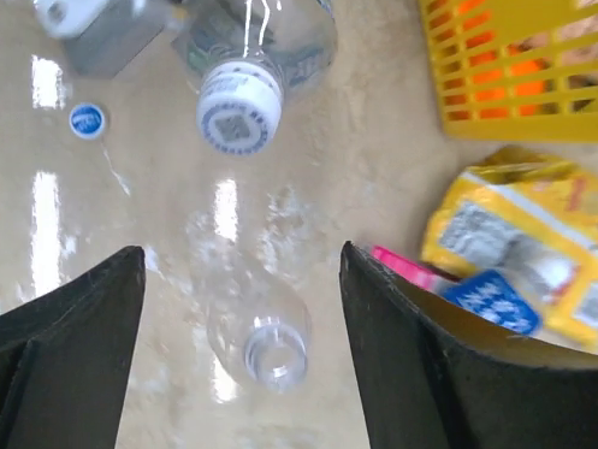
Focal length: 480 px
To correct an aim that landed on the yellow snack packet at [514, 202] when the bottle at [254, 43] was the target, which way in the image should it move, left or right?
left
Flicking between left and right images of a stereo camera here, which would appear to jump less: the bottle at [254, 43] or the yellow snack packet at [514, 202]?
the yellow snack packet
Seen from the wrist camera, if a straight sideways move brings the gripper against the yellow snack packet at [514, 202], which side of the yellow snack packet at [514, 202], right or left, stays untouched?
right
If the bottle at [254, 43] and the yellow snack packet at [514, 202] swapped places, would the bottle at [254, 43] end up closer to the camera than it is now?
no
